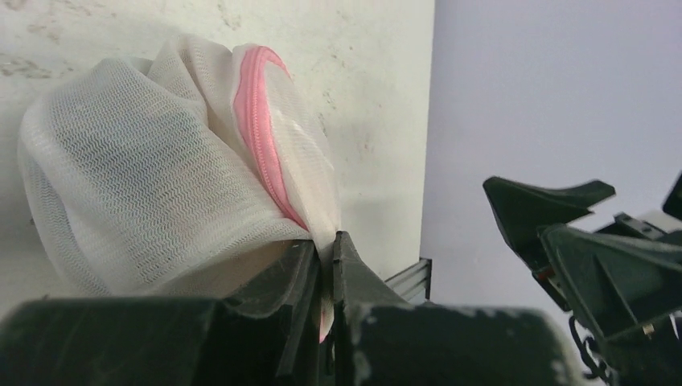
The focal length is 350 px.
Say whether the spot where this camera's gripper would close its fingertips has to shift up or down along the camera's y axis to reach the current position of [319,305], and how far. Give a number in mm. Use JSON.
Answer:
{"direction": "down", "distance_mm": 19}

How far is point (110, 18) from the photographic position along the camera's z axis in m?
0.210

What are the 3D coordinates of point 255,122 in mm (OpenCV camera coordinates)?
(-29, -26, 119)

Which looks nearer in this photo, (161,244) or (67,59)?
(161,244)

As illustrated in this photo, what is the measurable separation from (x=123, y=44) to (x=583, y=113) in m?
0.692

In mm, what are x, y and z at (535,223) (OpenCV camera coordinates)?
(173, 23, 305)

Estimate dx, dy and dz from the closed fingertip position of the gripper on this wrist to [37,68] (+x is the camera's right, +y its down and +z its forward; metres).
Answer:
(-0.156, -0.085, 0.034)

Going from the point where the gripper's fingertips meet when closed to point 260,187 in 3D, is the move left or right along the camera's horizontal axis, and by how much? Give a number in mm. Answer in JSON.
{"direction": "left", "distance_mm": 22}

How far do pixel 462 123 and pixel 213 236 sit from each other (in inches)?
27.30

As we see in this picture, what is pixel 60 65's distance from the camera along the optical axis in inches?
7.54

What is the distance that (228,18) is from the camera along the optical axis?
0.283m

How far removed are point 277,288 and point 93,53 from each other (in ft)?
0.683

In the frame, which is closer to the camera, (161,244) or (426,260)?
(161,244)

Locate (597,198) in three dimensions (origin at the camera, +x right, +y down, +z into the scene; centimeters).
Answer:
(22.6, 0.1, 30.2)

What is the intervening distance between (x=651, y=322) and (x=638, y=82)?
54.1 cm

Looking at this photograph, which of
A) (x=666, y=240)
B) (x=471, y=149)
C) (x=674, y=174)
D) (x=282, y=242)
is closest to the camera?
(x=282, y=242)

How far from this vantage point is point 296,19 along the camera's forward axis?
13.86 inches

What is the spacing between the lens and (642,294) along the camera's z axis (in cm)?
21.4

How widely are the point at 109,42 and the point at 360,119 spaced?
31.8 centimetres

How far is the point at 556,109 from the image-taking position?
2.065 ft

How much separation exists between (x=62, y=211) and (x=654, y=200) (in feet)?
2.480

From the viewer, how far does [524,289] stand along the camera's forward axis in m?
0.669

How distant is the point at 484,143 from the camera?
69.8 cm

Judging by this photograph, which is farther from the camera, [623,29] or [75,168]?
[623,29]

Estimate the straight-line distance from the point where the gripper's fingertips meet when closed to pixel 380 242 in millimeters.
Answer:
426

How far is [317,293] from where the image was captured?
109 mm

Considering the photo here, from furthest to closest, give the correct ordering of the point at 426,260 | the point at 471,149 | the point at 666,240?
the point at 426,260, the point at 471,149, the point at 666,240
